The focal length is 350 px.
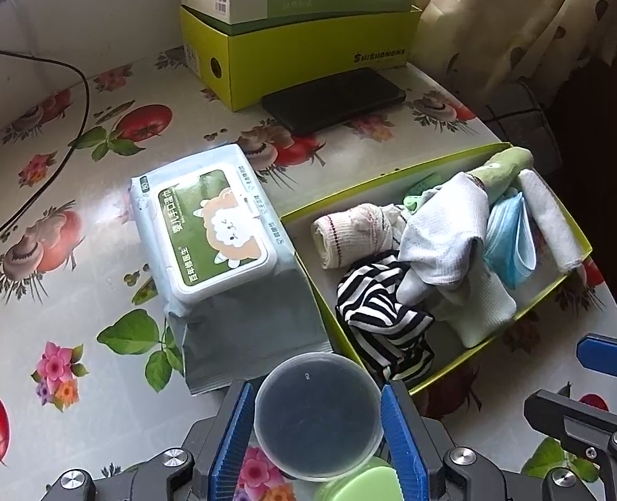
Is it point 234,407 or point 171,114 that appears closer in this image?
point 234,407

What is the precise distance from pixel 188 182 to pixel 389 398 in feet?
0.631

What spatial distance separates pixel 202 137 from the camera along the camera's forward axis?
34.5 cm

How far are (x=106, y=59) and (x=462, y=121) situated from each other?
485 mm

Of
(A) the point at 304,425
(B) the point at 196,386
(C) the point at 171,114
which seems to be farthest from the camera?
(C) the point at 171,114

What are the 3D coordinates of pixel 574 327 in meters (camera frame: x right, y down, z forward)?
(0.267, 0.066, 0.273)

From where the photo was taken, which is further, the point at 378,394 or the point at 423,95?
the point at 423,95

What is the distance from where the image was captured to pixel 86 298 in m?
0.249

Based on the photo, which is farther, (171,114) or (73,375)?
(171,114)

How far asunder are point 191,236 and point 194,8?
0.296 meters

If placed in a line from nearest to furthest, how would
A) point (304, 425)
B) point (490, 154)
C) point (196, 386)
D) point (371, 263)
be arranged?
point (304, 425), point (196, 386), point (371, 263), point (490, 154)

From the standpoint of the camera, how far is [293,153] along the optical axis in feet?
1.114

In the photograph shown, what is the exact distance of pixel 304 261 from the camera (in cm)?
27.3

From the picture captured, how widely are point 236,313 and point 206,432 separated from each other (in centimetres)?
11.7

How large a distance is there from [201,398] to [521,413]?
254mm

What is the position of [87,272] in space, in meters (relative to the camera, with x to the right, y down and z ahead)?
(-0.190, 0.013, 0.260)

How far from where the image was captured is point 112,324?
0.241 m

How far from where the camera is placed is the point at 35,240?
27.2 cm

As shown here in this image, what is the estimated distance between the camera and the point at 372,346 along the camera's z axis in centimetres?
22.2

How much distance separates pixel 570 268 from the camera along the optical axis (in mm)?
250

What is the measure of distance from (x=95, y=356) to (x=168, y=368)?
0.064 meters

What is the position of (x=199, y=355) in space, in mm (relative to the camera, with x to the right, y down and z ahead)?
(-66, 62, 199)

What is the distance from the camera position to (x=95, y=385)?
0.708 feet
